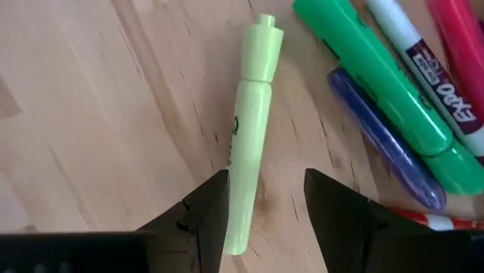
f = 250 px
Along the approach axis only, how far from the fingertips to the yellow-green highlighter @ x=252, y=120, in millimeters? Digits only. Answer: 8
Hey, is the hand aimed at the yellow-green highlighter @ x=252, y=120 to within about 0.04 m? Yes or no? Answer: yes
